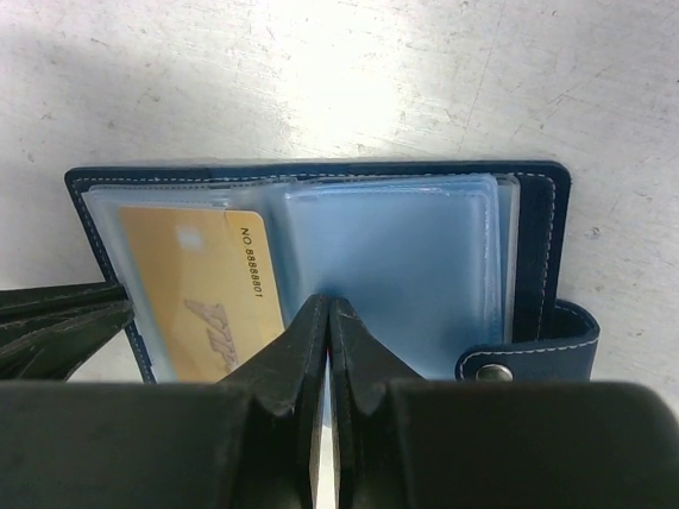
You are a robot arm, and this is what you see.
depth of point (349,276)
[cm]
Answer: 14.2 centimeters
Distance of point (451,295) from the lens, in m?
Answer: 0.136 meters
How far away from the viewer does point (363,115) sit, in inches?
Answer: 5.0 inches
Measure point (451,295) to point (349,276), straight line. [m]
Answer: 0.031 meters
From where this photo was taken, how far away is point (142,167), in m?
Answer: 0.152 meters
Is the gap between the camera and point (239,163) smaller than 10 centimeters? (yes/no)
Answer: no
